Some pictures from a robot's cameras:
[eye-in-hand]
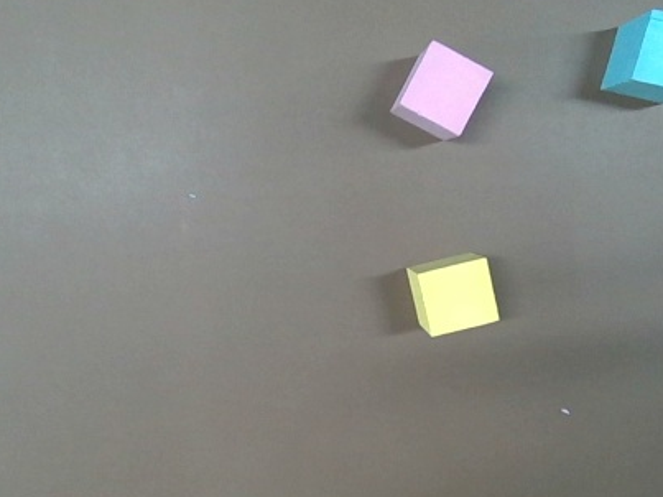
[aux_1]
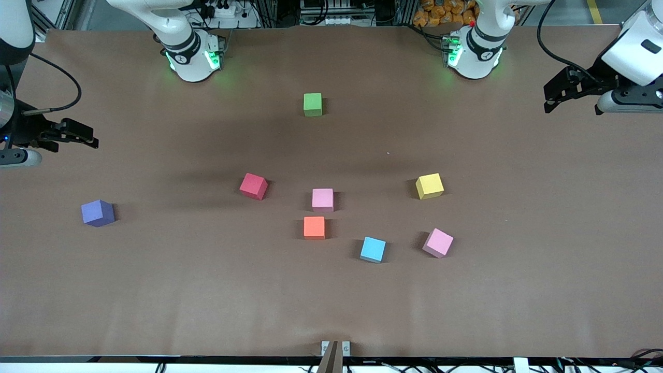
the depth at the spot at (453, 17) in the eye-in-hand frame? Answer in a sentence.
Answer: The spot at (453, 17) in the eye-in-hand frame has a depth from the camera of 63 centimeters.
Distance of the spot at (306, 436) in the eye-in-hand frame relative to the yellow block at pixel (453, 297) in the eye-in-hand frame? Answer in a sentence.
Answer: The spot at (306, 436) in the eye-in-hand frame lies at a distance from the yellow block at pixel (453, 297) in the eye-in-hand frame of about 21 centimeters.
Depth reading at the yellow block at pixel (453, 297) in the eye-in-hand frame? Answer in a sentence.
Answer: The image puts the yellow block at pixel (453, 297) in the eye-in-hand frame at a depth of 58 centimeters.
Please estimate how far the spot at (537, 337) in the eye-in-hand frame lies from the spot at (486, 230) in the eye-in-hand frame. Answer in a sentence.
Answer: Taking depth into account, the spot at (537, 337) in the eye-in-hand frame and the spot at (486, 230) in the eye-in-hand frame are 12 centimeters apart.
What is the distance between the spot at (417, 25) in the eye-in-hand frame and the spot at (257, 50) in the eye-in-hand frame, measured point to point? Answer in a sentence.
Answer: The direct distance between the spot at (417, 25) in the eye-in-hand frame and the spot at (257, 50) in the eye-in-hand frame works out to 15 centimeters.
